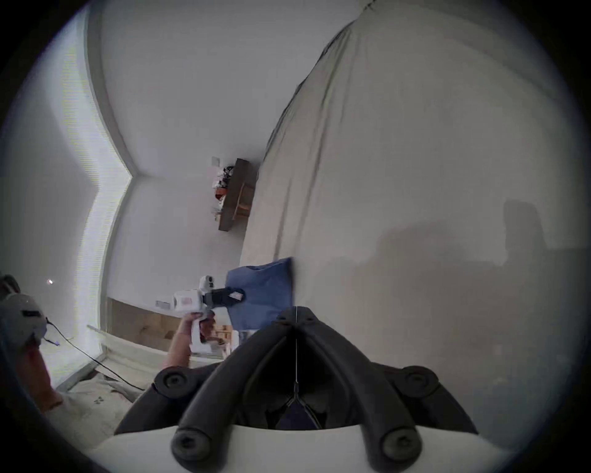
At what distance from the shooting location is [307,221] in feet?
1.401

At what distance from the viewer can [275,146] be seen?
108.0cm

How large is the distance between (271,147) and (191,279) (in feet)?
6.726

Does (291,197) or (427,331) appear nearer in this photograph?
(427,331)

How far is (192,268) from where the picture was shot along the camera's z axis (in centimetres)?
218.3

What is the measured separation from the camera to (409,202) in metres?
0.187

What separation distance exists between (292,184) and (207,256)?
215.4 cm

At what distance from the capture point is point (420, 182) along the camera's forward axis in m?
0.174

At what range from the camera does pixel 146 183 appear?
203.6 centimetres

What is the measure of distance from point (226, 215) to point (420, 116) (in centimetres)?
191.8

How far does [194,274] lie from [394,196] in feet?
8.488

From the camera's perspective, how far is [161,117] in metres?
1.095

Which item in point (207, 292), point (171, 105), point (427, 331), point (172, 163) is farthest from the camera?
point (172, 163)

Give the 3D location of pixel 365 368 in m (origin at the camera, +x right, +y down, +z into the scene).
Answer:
(0.027, 0.050, 0.051)

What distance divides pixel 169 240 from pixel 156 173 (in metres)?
1.036

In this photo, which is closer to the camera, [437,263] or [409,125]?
[437,263]

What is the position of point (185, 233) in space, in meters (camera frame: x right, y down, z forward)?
(-1.589, -0.050, 2.209)

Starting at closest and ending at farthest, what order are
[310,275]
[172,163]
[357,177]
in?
[357,177] → [310,275] → [172,163]

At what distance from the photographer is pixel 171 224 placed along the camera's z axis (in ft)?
7.051

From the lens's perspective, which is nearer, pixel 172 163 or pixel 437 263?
pixel 437 263

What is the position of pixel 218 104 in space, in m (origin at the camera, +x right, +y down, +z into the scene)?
(-0.639, -1.100, 1.096)

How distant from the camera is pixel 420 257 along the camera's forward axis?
6.33 inches

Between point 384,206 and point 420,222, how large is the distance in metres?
0.064
